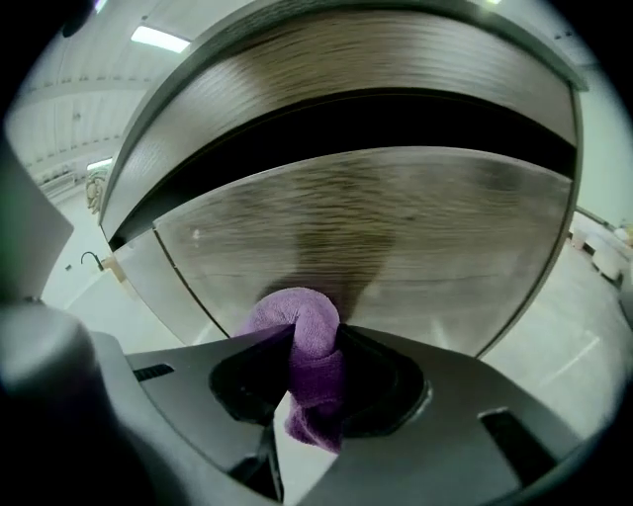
Depth estimate for the point at (313,316), please. (in inches) Number only.
Answer:
3.6
What depth would a depth sensor at the camera report for the cloth at pixel (314,346), in inches? Number only.
Answer:
3.2
I need to know: is the point at (205,254) nearer the camera than the point at (316,204) is?
Answer:
No.
Compute the depth difference, the point at (274,324) minus the point at (420,274). (in inches) Number only.
Answer:
0.8
Camera distance of the door at pixel (396,217), in inches? Number only.
Answer:
2.7
The point at (189,256) is how far from the camera, in inches? Number only.
Answer:
4.6
I want to know how far the point at (304,290) is from the camera. (in inches) Number only.
Answer:
4.4
